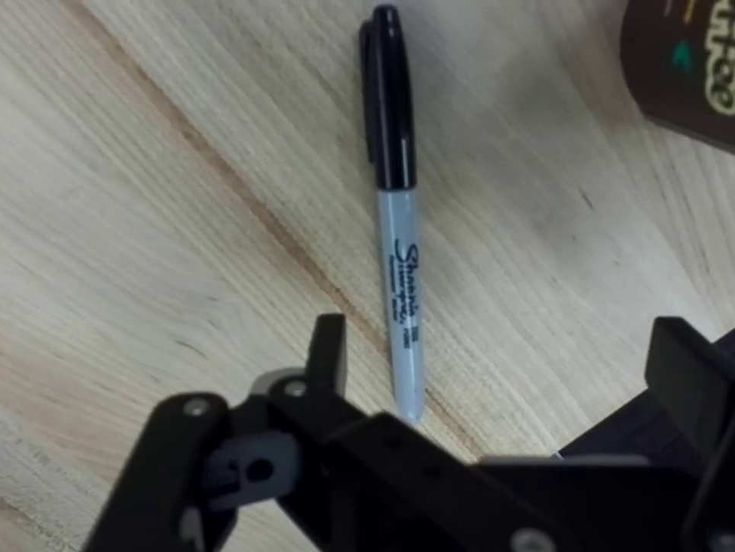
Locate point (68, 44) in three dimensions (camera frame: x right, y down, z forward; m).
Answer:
(-0.083, -0.064, 0.160)

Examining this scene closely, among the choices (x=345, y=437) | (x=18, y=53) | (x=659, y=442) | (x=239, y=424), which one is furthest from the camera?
(x=659, y=442)

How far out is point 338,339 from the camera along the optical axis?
0.458ft

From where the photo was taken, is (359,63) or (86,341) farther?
(86,341)

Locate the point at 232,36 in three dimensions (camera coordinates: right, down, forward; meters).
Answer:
(-0.038, -0.068, 0.162)

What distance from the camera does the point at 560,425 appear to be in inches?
8.63

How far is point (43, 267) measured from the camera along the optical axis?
18.1cm

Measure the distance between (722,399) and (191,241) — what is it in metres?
0.153

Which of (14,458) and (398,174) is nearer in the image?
(398,174)

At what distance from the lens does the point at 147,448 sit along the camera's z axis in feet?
0.321

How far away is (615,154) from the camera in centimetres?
18.3

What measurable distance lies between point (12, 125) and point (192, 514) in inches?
5.34

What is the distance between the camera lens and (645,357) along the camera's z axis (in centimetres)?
21.2

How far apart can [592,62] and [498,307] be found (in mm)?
85

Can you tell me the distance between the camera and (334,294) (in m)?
0.192

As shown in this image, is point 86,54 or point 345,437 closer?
point 345,437

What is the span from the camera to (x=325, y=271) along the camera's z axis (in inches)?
7.43

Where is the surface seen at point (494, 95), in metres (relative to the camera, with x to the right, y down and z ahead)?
(0.040, -0.056, 0.173)

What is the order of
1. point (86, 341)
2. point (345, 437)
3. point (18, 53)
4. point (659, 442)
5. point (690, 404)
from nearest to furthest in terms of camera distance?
point (345, 437) < point (690, 404) < point (18, 53) < point (86, 341) < point (659, 442)

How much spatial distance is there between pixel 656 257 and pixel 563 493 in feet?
0.451

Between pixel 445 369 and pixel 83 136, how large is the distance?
14.0cm

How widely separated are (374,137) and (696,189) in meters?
0.115

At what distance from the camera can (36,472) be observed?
20.6 centimetres
